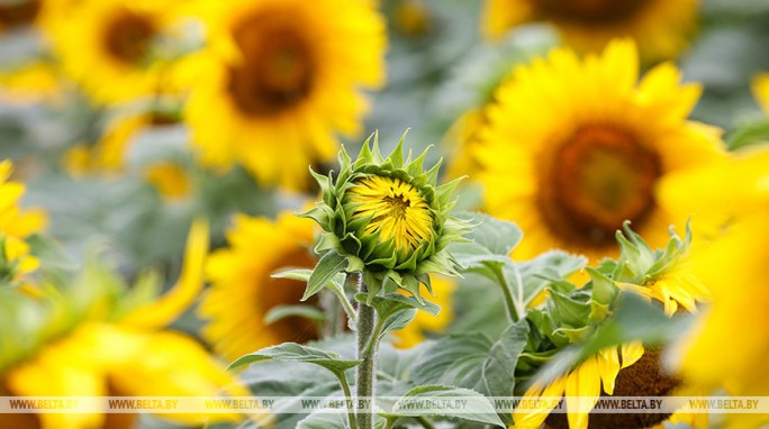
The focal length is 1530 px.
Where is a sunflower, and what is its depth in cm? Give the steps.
Location: (588, 149)
Opposite edges: (485, 197), (698, 96)
Size in pixels = √((698 - 485)² + (197 - 96)²) = 236 px
Real size ≈ 19.9 cm
Depth = focal length · real size / size in pixels = 1530 · 19.9 / 236 = 129.0 cm
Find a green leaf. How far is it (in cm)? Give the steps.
Location: (298, 356)
Opposite edges: (233, 362), (360, 361)
Size in pixels = √((360 - 233)² + (362 - 361)²) = 127 px
Real size ≈ 6.8 cm
Depth = focal length · real size / size in pixels = 1530 · 6.8 / 127 = 81.9 cm
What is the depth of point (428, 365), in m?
0.90
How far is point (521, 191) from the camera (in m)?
1.29
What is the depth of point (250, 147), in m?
1.55
